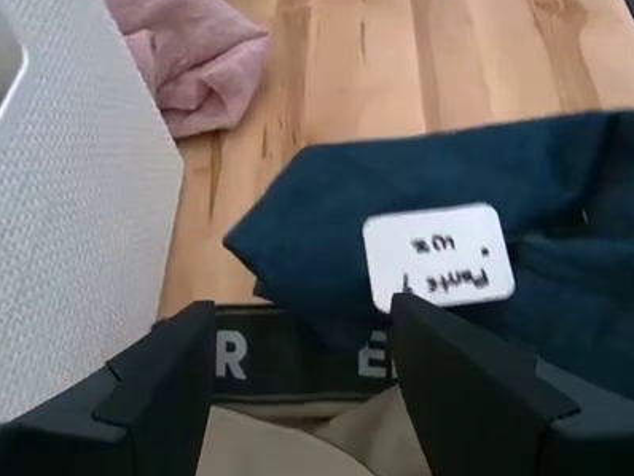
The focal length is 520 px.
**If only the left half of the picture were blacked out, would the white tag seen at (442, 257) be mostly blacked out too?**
no

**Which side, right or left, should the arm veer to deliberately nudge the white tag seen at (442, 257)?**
right

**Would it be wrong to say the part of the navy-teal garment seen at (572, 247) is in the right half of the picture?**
no

